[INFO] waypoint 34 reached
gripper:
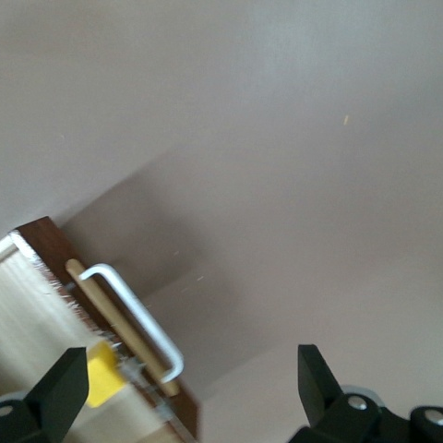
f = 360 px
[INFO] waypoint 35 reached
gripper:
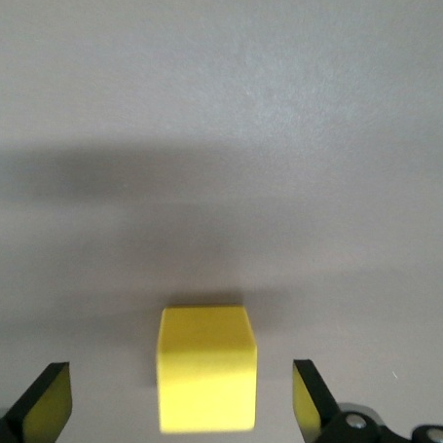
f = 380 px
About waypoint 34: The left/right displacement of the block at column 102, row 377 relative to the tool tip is 12 centimeters to the left.
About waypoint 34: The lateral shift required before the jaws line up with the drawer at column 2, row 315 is 25 centimeters to the left.
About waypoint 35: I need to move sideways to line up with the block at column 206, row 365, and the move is 1 centimeter to the right.
